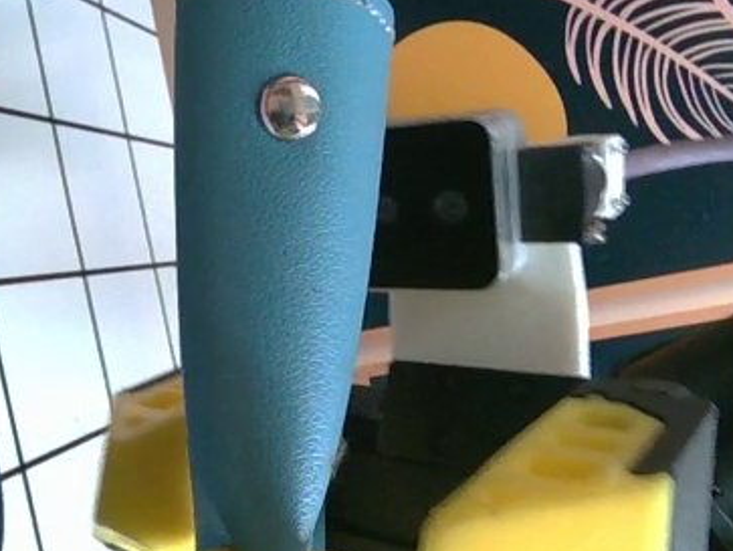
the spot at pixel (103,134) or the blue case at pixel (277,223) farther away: the spot at pixel (103,134)
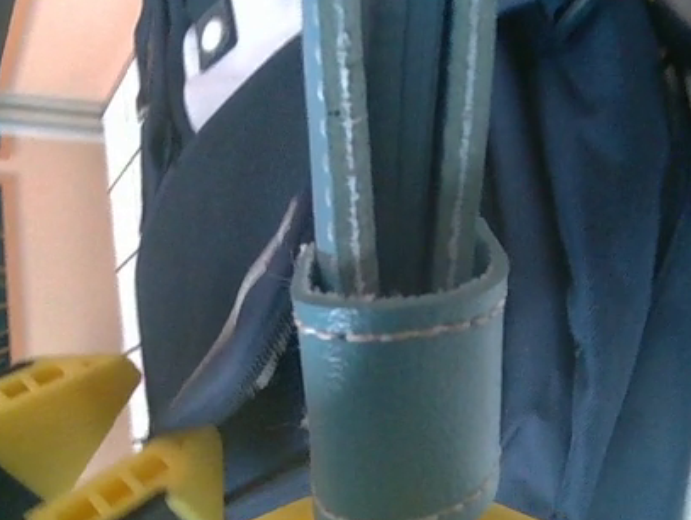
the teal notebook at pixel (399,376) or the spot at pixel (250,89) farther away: the spot at pixel (250,89)
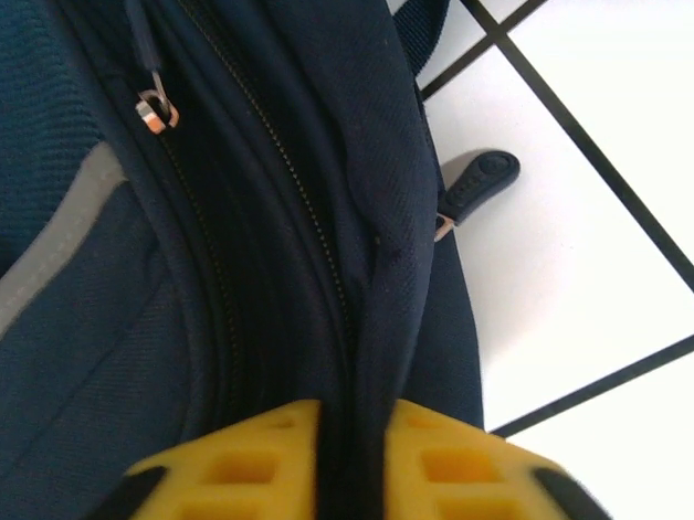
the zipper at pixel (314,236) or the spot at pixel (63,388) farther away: the spot at pixel (63,388)
